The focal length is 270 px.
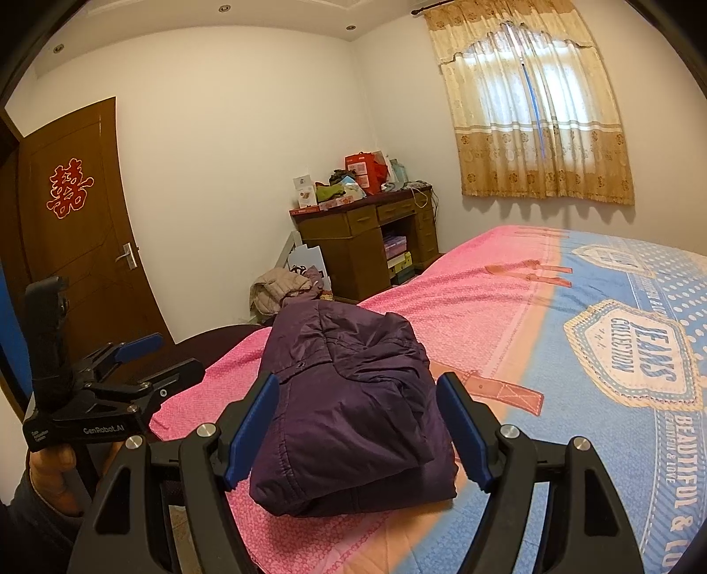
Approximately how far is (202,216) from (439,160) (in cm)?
195.9

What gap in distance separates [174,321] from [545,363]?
1.843 meters

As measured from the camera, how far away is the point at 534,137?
4.596ft

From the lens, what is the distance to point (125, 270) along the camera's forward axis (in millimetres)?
1139

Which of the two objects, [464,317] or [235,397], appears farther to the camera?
[464,317]

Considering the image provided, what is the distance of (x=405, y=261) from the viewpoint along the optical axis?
2248 millimetres

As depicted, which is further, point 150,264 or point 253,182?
point 253,182

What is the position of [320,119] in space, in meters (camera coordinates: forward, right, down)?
(1.930, -0.314, -1.573)

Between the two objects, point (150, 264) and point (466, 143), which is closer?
point (150, 264)

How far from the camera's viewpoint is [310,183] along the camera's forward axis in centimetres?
176.1

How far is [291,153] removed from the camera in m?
1.830

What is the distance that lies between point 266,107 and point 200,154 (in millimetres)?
659

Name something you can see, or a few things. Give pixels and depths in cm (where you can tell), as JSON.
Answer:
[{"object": "bed", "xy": [486, 309], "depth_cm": 54.0}, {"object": "brown door", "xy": [74, 247]}, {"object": "folded dark purple padded jacket", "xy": [353, 397]}]

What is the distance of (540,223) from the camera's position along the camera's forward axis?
1.740 meters

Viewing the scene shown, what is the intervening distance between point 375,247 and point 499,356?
1.505 meters

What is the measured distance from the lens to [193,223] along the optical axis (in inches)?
57.17

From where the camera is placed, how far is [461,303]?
581 millimetres

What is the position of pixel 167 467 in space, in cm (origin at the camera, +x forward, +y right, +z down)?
(6.1, -6.4, 5.5)
